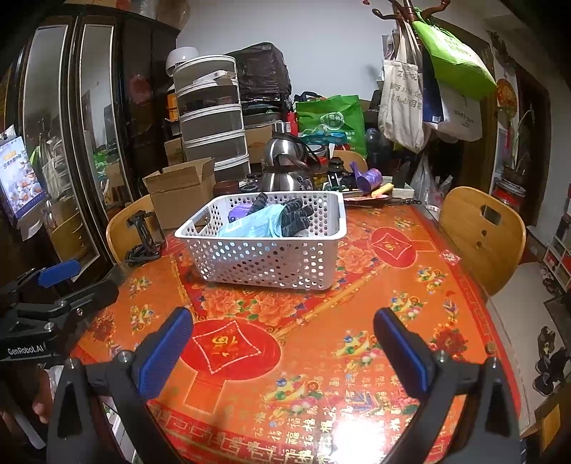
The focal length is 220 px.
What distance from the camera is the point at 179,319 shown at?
94 millimetres

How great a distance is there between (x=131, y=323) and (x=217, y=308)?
19.3 cm

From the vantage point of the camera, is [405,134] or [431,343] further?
[405,134]

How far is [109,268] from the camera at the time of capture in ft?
2.61

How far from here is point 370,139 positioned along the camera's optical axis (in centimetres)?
108.0

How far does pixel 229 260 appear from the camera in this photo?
36.5 cm

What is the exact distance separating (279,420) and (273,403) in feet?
0.08

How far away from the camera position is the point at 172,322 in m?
0.09

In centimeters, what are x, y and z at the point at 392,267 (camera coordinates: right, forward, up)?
(22.8, 41.6, -4.6)

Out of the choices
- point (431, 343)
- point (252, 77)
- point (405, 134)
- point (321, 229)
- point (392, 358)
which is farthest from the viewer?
point (252, 77)

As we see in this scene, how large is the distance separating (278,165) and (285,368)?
0.49 metres

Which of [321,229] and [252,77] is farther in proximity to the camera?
[252,77]

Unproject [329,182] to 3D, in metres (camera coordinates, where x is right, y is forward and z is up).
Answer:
(0.159, 0.714, 0.213)

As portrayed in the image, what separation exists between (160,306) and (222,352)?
0.18m

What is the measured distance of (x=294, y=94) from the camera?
47.95 inches

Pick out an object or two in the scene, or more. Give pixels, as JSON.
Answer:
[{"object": "dark cabinet doors", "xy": [89, 142]}]

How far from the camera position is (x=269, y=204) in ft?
1.68

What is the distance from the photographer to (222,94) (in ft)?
2.03
